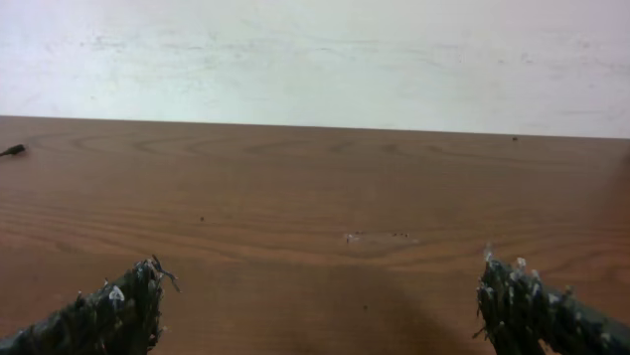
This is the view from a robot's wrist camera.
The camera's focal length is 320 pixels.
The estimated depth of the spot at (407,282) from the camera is 12 inches.
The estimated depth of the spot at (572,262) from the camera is 13 inches.
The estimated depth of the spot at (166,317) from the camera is 11 inches.
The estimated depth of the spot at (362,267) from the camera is 13 inches.
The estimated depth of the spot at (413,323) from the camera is 11 inches.
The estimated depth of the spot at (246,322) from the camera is 10 inches.
